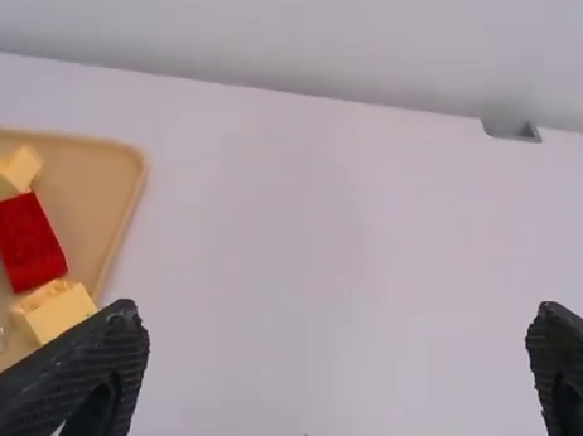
Prompt: Tell me whether the jaws would still fall short of the wooden tray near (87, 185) once pushed 20 cm along their axis.
Response: Yes

Prompt: Robot, how far forward along the gripper's axis is the red block near (32, 252) from your fingertips?
Response: 17.8 cm

Prompt: How far must the end effector move forward until its tips are level with the smaller yellow block near (59, 305)?
Response: 13.6 cm

Prompt: I'm aiming for the red block near (32, 252): left or right from here?
Response: Left

Prompt: To center the gripper on the wooden tray, go left or right?
Response: Left

